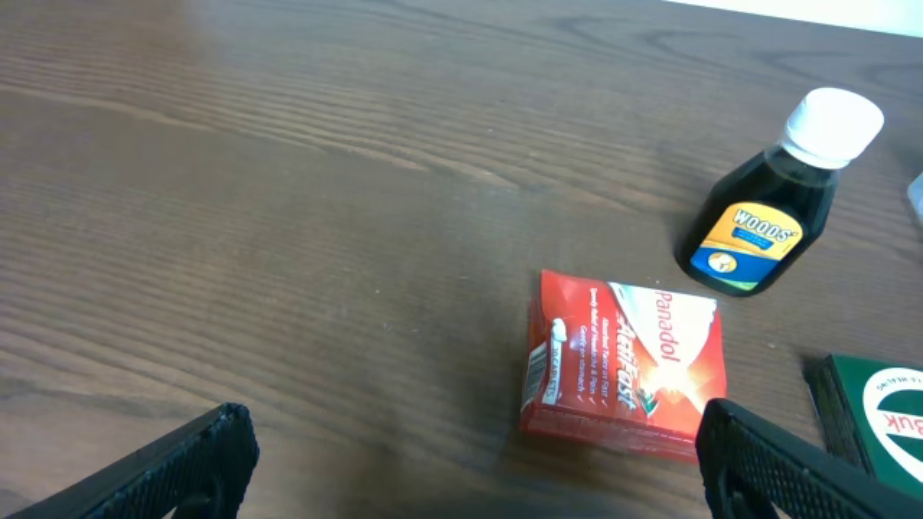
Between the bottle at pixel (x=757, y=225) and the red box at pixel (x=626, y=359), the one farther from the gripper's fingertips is the bottle.
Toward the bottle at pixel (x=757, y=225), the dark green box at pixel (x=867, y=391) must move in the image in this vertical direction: up.
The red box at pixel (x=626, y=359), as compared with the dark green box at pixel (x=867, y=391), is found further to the left in the image.
